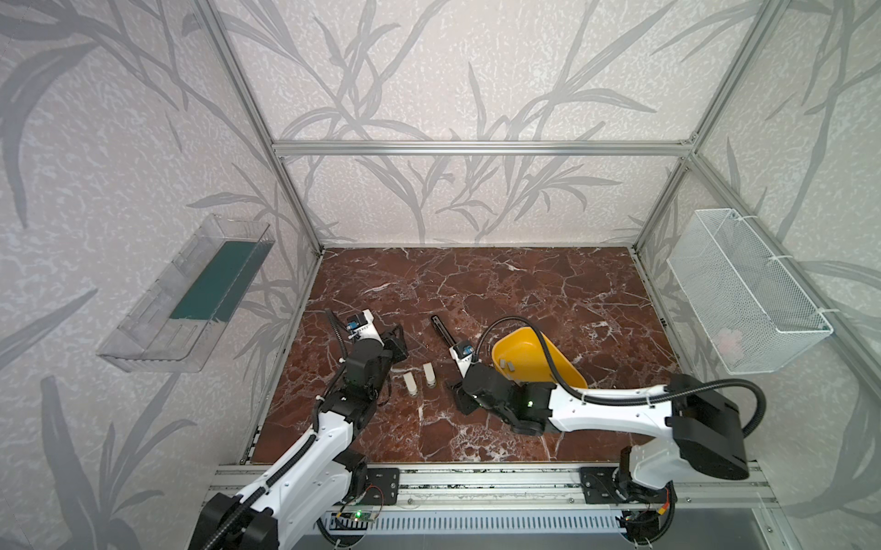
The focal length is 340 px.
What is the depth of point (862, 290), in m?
0.582
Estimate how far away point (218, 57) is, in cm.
76.4
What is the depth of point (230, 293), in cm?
63.9
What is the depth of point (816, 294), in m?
0.638
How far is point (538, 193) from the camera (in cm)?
112.3
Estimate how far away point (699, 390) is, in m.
0.437
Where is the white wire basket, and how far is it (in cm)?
(748, 325), 78.2 cm
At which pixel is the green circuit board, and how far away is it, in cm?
(367, 517), 71.4 cm
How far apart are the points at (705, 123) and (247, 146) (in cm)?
121.7
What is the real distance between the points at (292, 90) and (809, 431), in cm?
138.1
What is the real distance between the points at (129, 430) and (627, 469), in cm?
90.1
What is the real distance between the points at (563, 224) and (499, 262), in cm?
27.6
